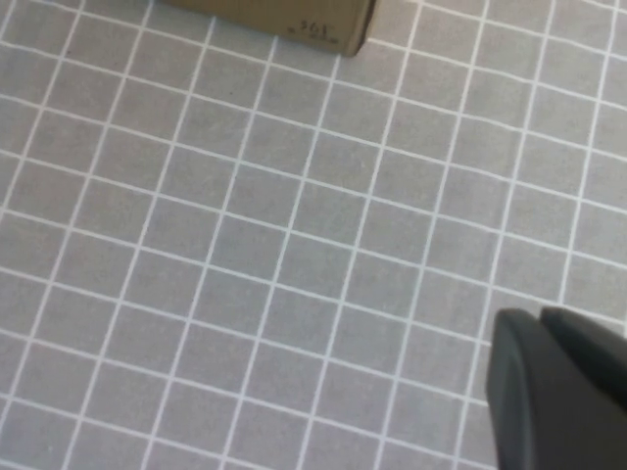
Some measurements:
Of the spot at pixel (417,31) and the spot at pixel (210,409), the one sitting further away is the spot at pixel (417,31).
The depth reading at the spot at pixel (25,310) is 39.7 cm.
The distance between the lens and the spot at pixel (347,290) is 40.7 cm.
